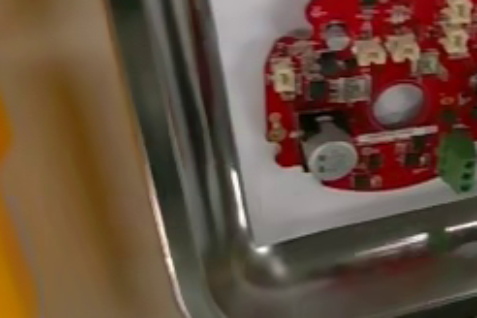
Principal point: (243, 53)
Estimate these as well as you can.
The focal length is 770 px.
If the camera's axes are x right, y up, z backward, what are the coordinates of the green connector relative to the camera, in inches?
(2.8, -1.4, -10.1)

